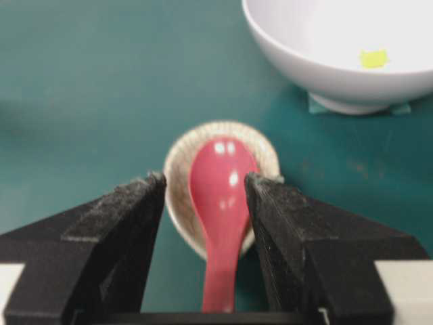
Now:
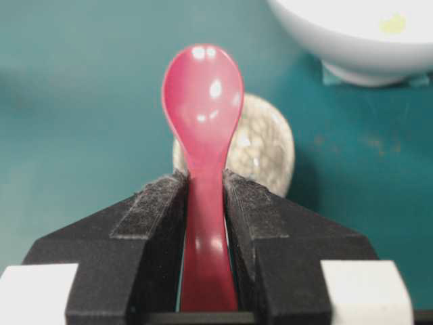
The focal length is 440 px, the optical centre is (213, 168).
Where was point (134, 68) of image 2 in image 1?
[126, 100]
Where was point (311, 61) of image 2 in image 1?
[296, 92]
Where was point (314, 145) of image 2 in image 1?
[301, 171]
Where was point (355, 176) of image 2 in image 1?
[340, 199]
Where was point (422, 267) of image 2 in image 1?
hidden
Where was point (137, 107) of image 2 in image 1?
[128, 136]
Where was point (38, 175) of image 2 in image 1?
[30, 203]
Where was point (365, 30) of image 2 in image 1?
[347, 62]
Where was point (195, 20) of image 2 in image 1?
[186, 55]
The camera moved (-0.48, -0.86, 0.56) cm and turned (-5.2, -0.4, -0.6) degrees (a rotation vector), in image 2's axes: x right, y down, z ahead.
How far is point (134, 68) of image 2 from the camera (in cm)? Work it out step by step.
Match in image 1: (126, 100)
Lens distortion: small
Without the rotation = (126, 100) rotated by (5.2, 0.4, 0.6) degrees = (129, 58)
Parallax in y = 58 - 68 = -10 px
Pixels from centre = 58 - 168 = -110 px
Depth = (focal length × move down - pixels from centre × move ahead) / parallax = (440 × (-0.86) - (-110) × 0.56) / (-10) = (-378.4 - (-61.6)) / (-10) = -316.8 / (-10) = 31.7 cm
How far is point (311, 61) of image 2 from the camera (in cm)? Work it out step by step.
Match in image 1: (296, 92)
Lens distortion: small
Without the rotation = (296, 92) rotated by (5.2, 0.4, 0.6) degrees = (302, 51)
Parallax in y = 51 - 61 = -10 px
Pixels from centre = 51 - 168 = -117 px
Depth = (focal length × move down - pixels from centre × move ahead) / parallax = (440 × (-0.86) - (-117) × 0.56) / (-10) = (-378.4 - (-65.52)) / (-10) = -312.88 / (-10) = 31.3 cm
